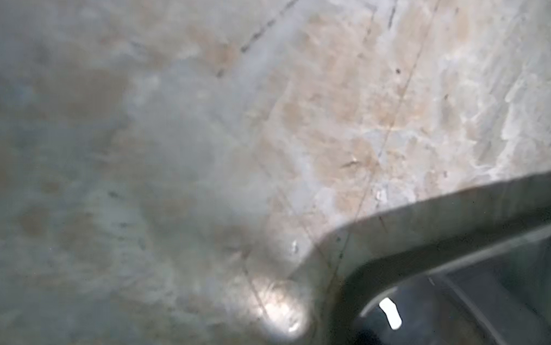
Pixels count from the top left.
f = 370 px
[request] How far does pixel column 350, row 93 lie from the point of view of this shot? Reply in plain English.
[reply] Roughly 0.082 m from the viewpoint.
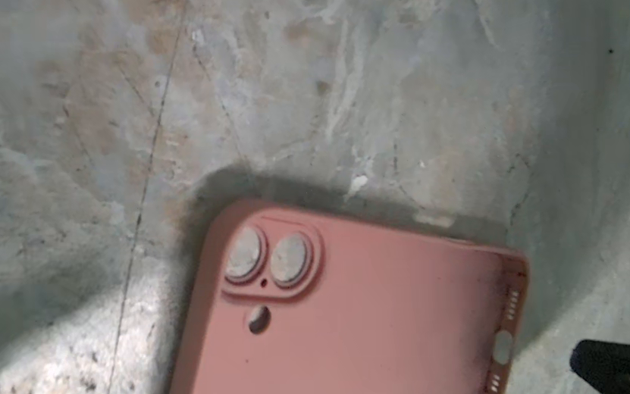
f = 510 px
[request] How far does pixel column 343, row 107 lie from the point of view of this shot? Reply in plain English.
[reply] Roughly 0.158 m from the viewpoint.
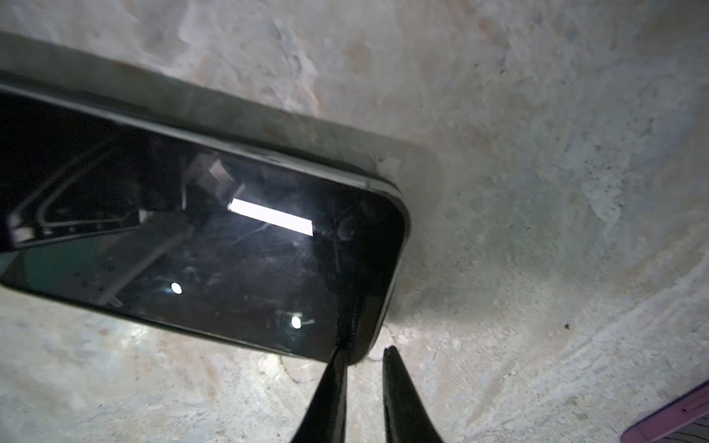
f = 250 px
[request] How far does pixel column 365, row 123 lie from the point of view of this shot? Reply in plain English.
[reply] Roughly 0.080 m from the viewpoint.
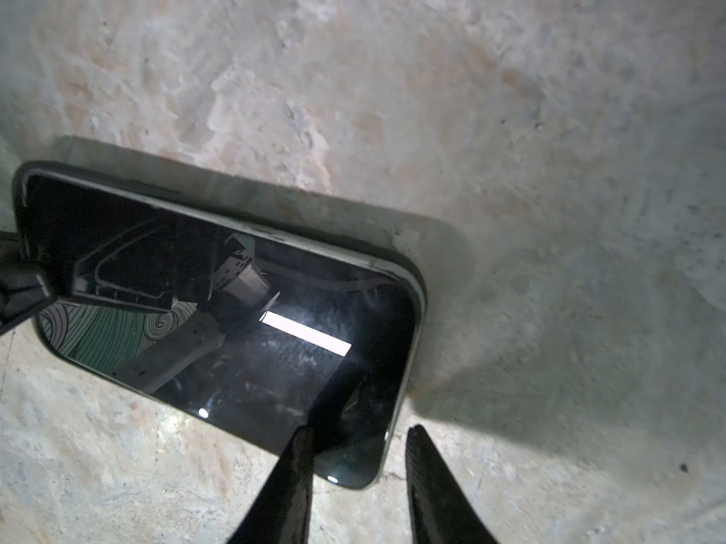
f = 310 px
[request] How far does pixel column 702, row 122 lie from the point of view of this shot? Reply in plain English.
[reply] Roughly 0.070 m from the viewpoint.
